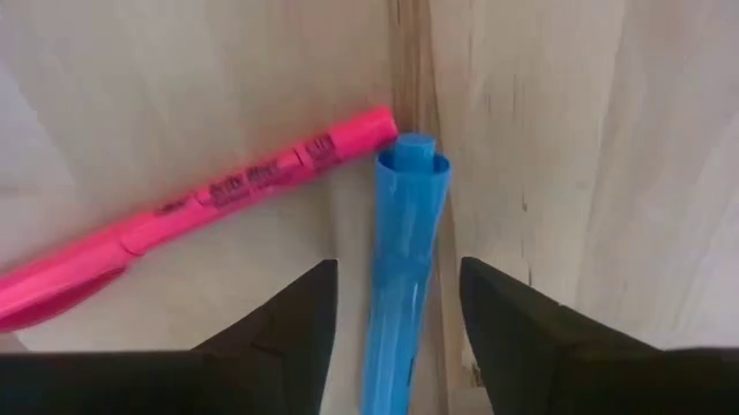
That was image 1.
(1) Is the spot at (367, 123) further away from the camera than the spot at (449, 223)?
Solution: nope
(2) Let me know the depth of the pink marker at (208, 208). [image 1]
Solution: Approximately 9.5 centimetres.
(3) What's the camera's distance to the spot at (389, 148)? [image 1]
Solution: The depth is 9.0 centimetres.
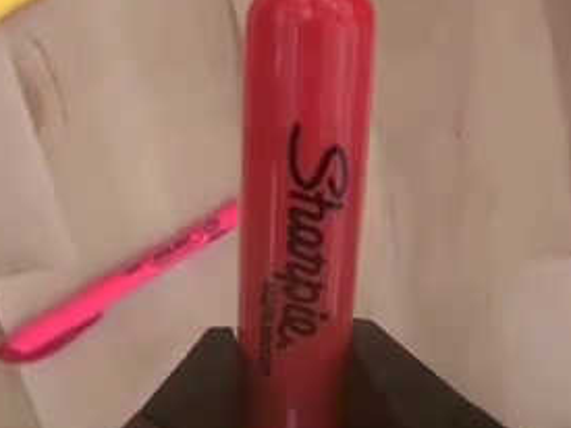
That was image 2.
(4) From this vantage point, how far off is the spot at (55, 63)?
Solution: It's 26.8 centimetres away.
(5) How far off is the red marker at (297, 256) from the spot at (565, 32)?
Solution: Roughly 24.0 centimetres.
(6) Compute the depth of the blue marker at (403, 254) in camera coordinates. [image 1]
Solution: I'd say 9.4 centimetres.
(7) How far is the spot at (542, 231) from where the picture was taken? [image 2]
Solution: Depth: 31.2 centimetres.
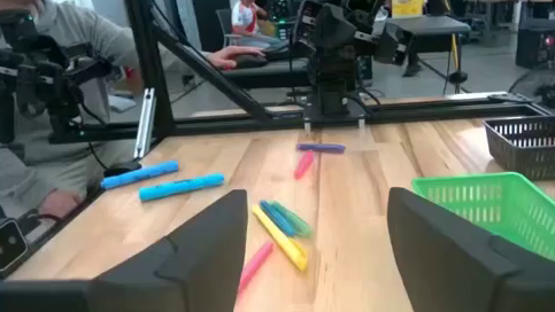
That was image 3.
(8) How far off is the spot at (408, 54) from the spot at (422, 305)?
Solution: Straight line: 55.7 centimetres.
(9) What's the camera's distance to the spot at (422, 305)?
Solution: I'd say 8.6 centimetres.
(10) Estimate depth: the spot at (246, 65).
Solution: Approximately 115.2 centimetres.
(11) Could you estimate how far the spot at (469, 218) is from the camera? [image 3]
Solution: Depth: 39.9 centimetres.
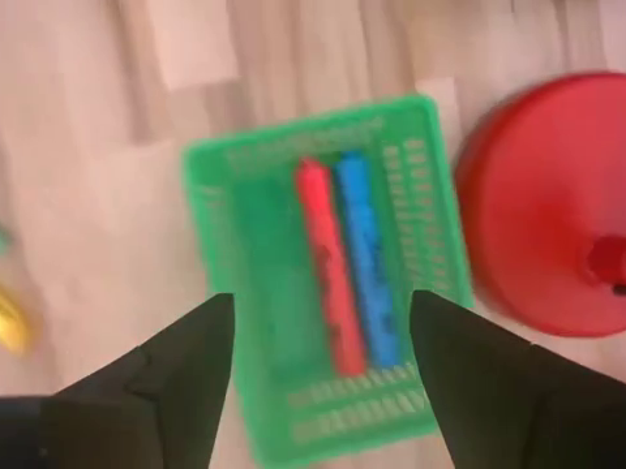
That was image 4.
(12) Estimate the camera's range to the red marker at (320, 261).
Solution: Maybe 23.1 centimetres.
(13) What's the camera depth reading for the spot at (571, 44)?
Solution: I'd estimate 25.5 centimetres.
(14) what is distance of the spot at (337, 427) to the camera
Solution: Roughly 21.1 centimetres.
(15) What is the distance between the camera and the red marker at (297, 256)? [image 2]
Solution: 8.5 centimetres from the camera.
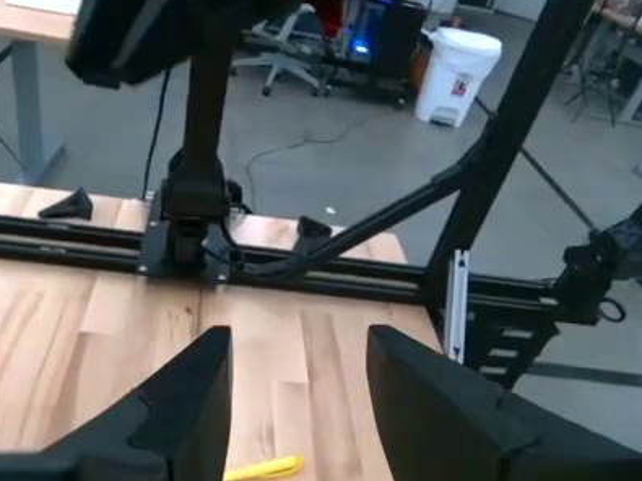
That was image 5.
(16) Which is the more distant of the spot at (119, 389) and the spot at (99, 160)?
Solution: It would be the spot at (99, 160).
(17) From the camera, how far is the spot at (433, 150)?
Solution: About 383.5 centimetres from the camera.
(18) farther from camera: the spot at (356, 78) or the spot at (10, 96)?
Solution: The spot at (356, 78).
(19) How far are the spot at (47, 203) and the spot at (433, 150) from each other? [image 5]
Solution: Around 332.9 centimetres, point to point.
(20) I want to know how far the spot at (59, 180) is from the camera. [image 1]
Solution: It's 9.6 centimetres away.
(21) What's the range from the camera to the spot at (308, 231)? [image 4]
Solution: Maybe 23.6 centimetres.
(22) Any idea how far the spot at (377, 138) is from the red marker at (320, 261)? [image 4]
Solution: Looks like 7.1 centimetres.
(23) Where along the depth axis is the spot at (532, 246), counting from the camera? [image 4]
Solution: It's 23.5 centimetres away.
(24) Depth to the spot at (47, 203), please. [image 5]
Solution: Approximately 78.0 centimetres.
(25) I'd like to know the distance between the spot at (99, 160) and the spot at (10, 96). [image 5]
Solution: ~81.4 centimetres
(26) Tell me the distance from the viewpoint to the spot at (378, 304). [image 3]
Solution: Its depth is about 31.9 centimetres.
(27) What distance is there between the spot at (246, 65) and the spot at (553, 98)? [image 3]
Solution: Best guess: 245.3 centimetres.
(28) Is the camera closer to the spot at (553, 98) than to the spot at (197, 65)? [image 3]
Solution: nope
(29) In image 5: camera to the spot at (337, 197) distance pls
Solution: Somewhere near 293.1 centimetres.
